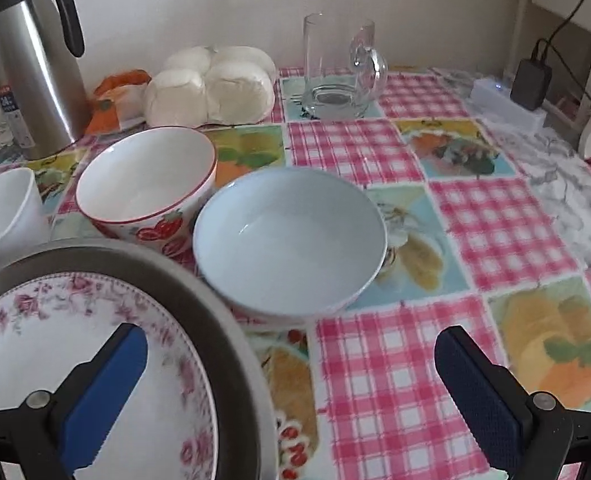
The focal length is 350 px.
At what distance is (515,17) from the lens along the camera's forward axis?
0.46 m

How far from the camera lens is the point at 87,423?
2.57 inches

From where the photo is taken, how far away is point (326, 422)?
0.589 feet

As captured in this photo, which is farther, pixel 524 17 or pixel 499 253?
pixel 524 17

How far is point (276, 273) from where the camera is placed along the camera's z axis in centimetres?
21.8

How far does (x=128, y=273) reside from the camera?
18.3 cm

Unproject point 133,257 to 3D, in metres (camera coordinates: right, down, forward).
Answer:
(-0.095, 0.011, 0.188)

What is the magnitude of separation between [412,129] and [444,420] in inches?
12.32

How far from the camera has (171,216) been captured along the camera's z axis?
0.21 metres

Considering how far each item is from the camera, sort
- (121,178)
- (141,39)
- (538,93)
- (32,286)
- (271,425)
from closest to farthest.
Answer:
(271,425) < (32,286) < (121,178) < (538,93) < (141,39)

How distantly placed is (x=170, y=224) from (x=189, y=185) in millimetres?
68

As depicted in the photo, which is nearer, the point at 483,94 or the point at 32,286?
the point at 32,286

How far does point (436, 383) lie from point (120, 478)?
189mm

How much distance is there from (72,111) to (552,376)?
0.58 m

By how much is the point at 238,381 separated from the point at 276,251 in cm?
10.0

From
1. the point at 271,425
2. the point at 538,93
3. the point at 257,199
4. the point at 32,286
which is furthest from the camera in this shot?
the point at 538,93

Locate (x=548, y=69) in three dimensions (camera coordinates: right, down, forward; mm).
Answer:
(338, -220, 326)

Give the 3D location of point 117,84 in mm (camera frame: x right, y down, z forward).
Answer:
(-254, -221, 412)

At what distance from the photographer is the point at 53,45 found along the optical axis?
0.30m

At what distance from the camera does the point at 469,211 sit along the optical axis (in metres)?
0.28

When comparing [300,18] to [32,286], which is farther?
[300,18]

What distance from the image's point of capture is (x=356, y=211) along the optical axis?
22.3cm

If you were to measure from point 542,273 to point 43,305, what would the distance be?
0.37 meters
